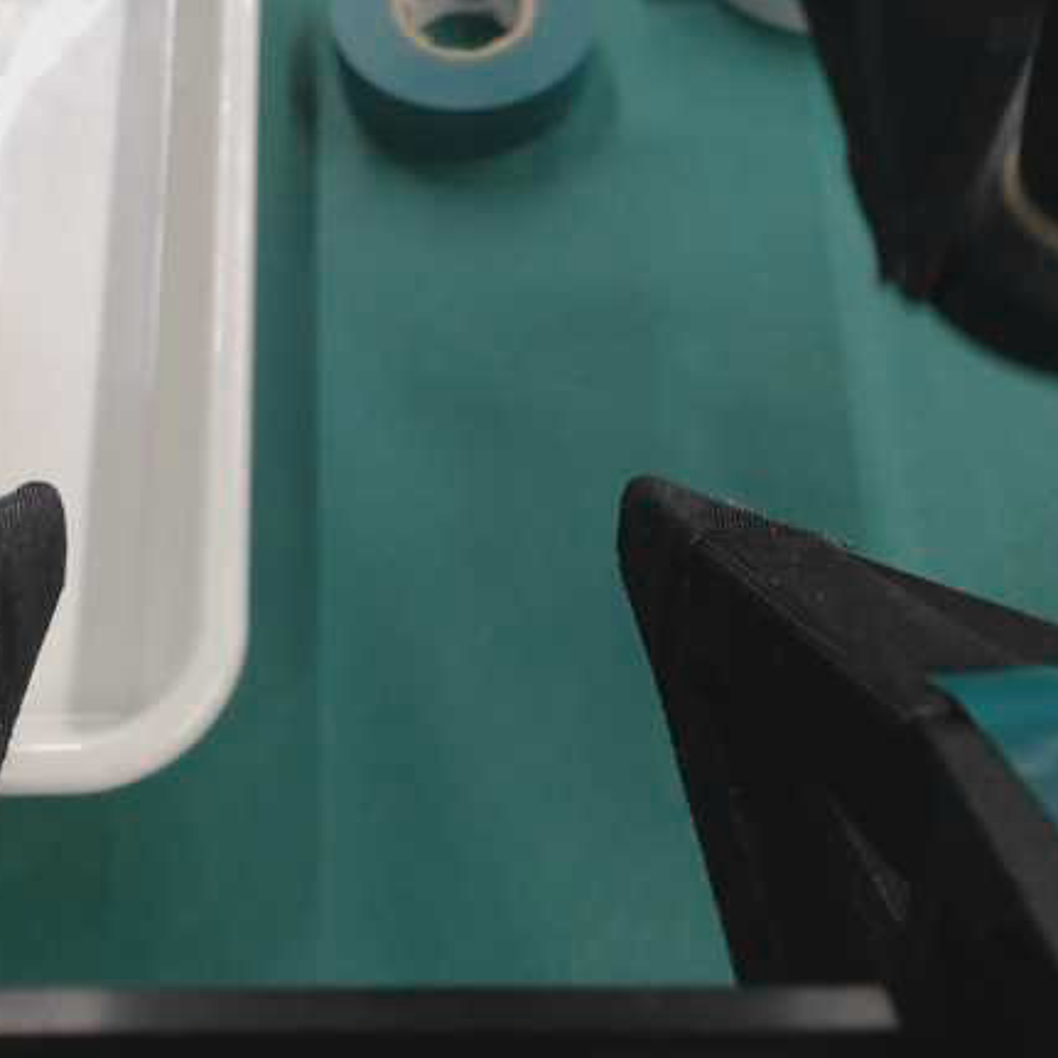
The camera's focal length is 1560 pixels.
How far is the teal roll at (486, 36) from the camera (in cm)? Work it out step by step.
Real span ~ 6.8 cm
Opposite edges: (335, 36), (595, 36)
Span in pixels = 595 - 335 = 260 px
Distance = focal length * real span / span in pixels = 1560 * 6.8 / 260 = 40.8 cm
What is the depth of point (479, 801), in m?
0.327
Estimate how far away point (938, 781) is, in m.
0.092
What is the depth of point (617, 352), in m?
0.379
